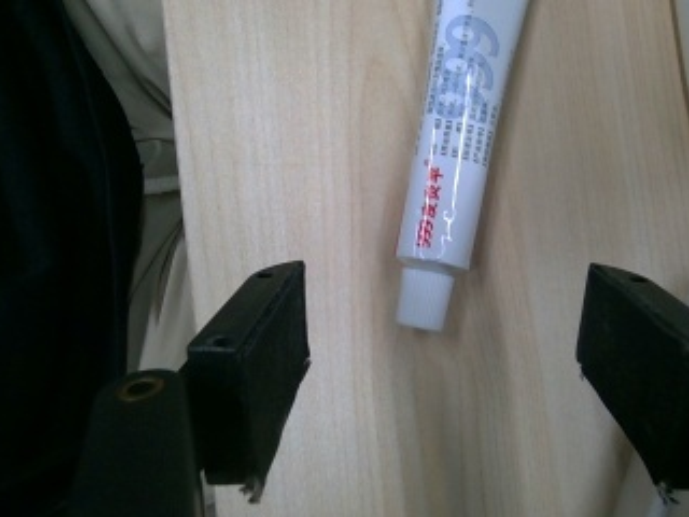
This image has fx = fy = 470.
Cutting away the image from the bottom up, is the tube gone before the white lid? no
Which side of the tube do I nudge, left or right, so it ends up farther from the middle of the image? left
